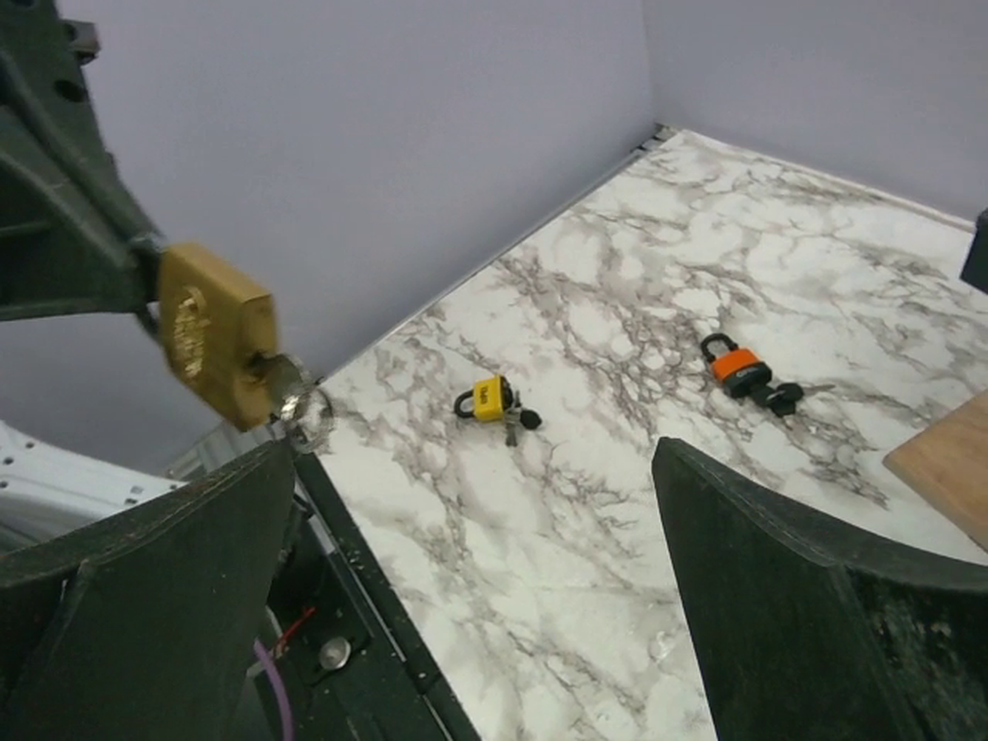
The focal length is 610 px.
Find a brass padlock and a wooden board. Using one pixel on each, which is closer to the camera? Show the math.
Brass padlock: pixel (218, 315), depth ≈ 13.3 cm
Wooden board: pixel (945, 462), depth ≈ 49.6 cm
Depths: 13.3 < 49.6
Closer: brass padlock
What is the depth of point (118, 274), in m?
0.15
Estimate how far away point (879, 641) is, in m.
0.06
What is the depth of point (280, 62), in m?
0.62
